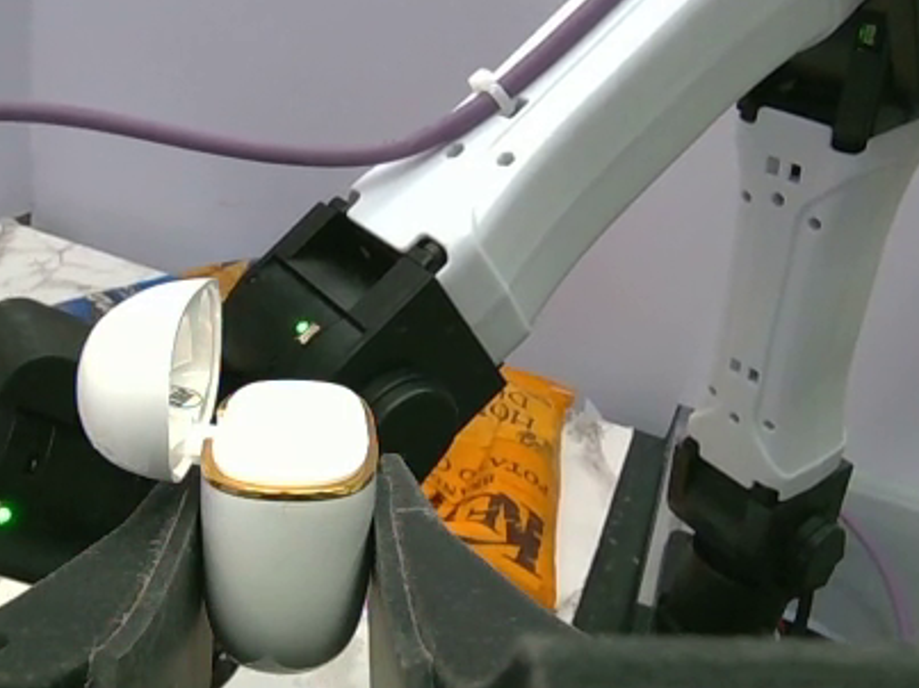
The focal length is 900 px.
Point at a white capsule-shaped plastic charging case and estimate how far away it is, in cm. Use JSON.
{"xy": [286, 456], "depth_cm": 11.0}
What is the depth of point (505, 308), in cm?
27.4
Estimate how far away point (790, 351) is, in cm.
40.5
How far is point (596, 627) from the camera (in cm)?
55.5
